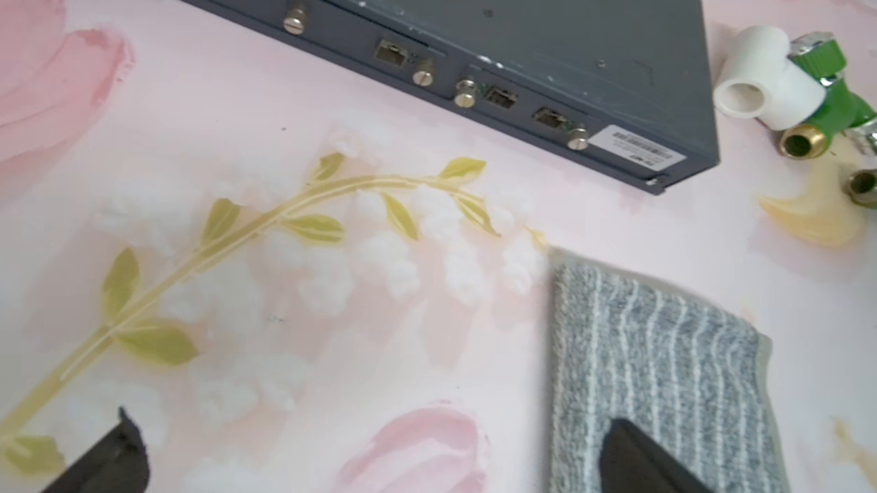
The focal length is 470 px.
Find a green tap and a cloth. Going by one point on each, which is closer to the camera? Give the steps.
Green tap: pixel (844, 111), depth ~ 33.5 cm
Cloth: pixel (657, 361), depth ~ 24.2 cm
Comparison: 24.2 < 33.5
Closer to the camera: cloth
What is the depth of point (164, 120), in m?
0.22
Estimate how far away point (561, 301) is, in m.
0.23
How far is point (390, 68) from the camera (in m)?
0.25
